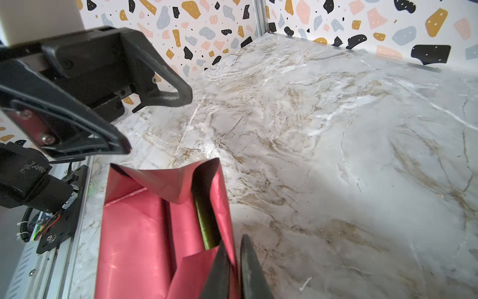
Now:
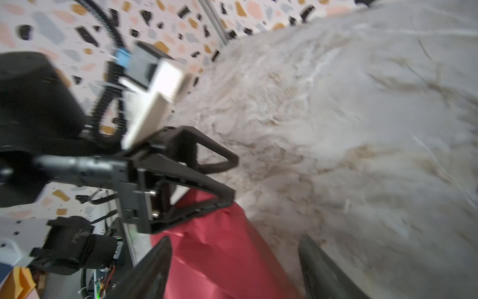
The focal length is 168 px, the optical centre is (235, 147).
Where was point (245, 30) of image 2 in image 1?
[286, 29]
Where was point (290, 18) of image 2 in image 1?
[337, 39]
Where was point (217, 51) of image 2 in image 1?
[250, 39]
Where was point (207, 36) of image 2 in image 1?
[245, 17]
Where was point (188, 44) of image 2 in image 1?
[223, 18]
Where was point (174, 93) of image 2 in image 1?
moved
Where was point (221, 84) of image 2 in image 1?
[238, 76]
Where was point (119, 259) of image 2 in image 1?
[67, 210]
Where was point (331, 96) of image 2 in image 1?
[342, 149]
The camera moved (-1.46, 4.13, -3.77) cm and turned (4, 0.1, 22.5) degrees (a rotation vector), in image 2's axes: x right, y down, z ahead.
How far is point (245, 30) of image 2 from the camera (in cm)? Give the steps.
Same point in image 1: (286, 29)
Lens distortion: small, but non-square pixels can throw off triangulation
Depth ≈ 67.5 cm
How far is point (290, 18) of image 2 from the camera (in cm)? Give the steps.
Same point in image 1: (337, 39)
Lens distortion: small, but non-square pixels can throw off triangulation
Depth ≈ 53.1 cm
